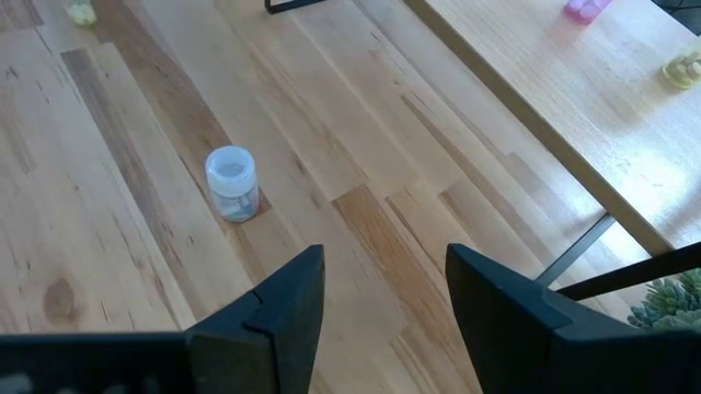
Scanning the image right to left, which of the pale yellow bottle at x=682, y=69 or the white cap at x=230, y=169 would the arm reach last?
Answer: The white cap
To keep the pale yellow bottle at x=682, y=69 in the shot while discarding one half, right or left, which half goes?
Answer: Left
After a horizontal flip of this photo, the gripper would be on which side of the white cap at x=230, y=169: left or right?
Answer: Left
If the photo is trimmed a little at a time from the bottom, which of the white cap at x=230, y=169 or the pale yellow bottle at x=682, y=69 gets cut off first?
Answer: The white cap
